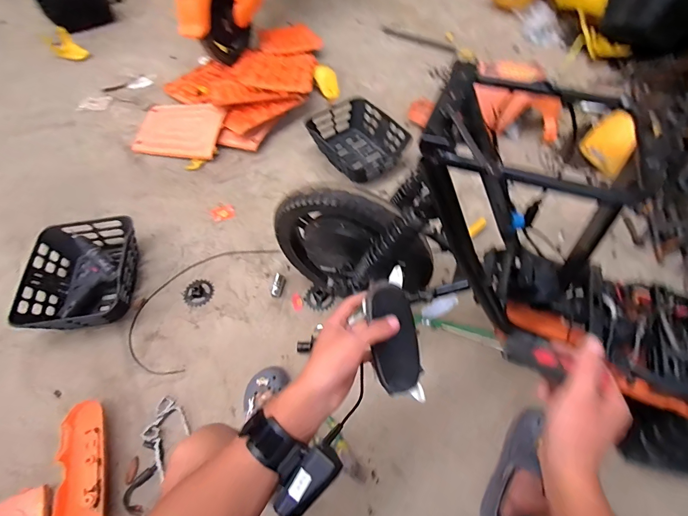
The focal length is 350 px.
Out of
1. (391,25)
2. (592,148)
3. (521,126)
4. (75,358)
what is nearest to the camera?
(75,358)

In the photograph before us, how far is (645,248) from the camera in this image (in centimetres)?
109.1

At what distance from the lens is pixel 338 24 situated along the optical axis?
182.0 centimetres

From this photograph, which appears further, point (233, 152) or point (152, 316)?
point (233, 152)

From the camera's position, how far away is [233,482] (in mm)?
334

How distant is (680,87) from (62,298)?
2240 millimetres

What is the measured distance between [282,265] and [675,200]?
1255mm

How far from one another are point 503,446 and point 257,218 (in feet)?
3.09

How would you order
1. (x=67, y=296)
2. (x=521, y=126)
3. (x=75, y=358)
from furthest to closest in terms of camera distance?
(x=521, y=126)
(x=67, y=296)
(x=75, y=358)

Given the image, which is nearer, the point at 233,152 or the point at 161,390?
the point at 161,390

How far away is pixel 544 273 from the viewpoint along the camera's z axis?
0.69 m

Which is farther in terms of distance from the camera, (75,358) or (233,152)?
(233,152)

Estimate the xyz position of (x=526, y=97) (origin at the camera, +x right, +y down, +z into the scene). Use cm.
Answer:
(63.7, -55.9, 123.6)

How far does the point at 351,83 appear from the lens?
1.58m

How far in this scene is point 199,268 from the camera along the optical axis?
1.08 meters

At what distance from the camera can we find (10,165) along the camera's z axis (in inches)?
51.95

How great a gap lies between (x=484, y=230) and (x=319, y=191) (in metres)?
0.64

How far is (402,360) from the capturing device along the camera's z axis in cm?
40.6

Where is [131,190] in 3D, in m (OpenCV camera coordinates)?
(-0.757, -0.241, 1.265)

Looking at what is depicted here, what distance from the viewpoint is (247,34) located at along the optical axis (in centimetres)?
167.0

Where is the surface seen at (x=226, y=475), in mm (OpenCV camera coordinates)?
(-111, 206, 336)

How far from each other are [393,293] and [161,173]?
119.4 cm

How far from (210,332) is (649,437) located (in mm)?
1031
